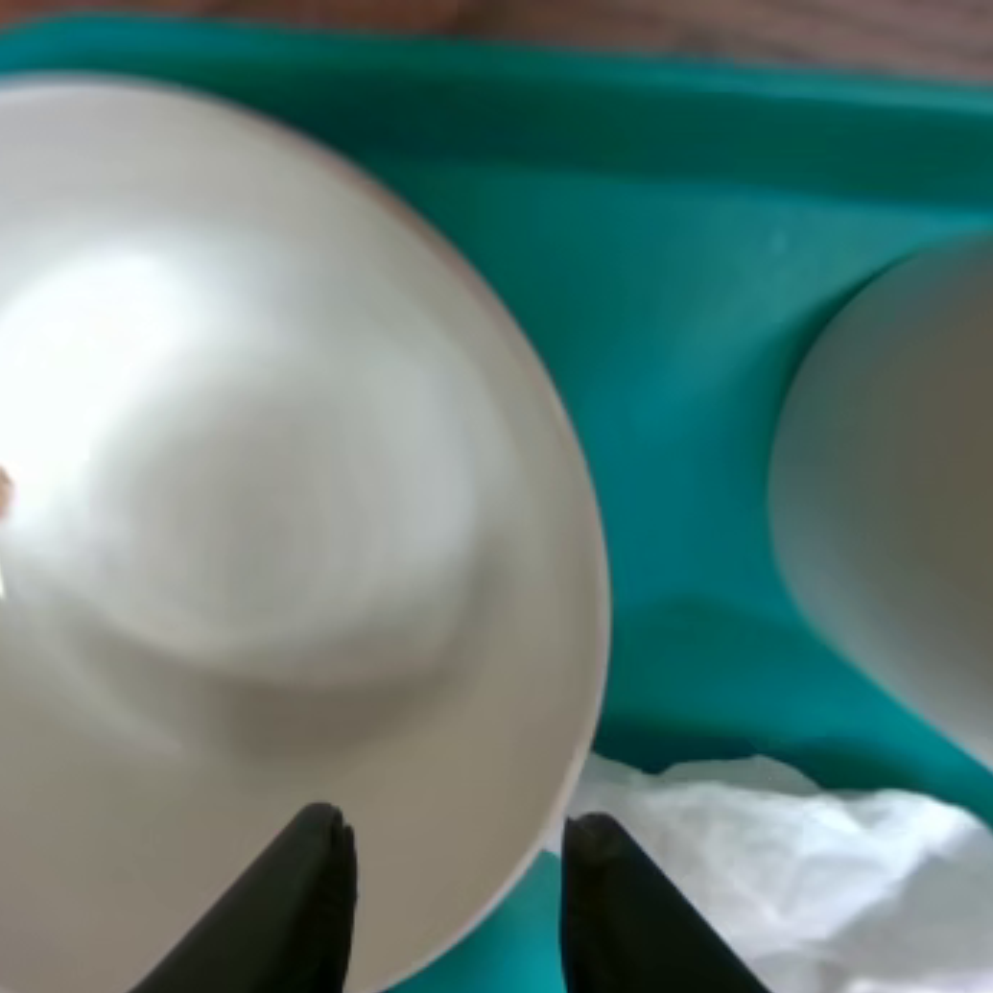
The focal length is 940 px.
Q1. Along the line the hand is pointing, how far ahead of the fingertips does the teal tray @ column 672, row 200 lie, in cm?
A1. 7.7 cm

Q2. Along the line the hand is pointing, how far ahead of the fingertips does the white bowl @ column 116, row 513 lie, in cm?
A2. 7.2 cm

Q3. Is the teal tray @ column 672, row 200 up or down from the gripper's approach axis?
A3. Up

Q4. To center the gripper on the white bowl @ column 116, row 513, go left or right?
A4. Left

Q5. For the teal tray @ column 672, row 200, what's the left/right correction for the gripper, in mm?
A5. Right 33 mm

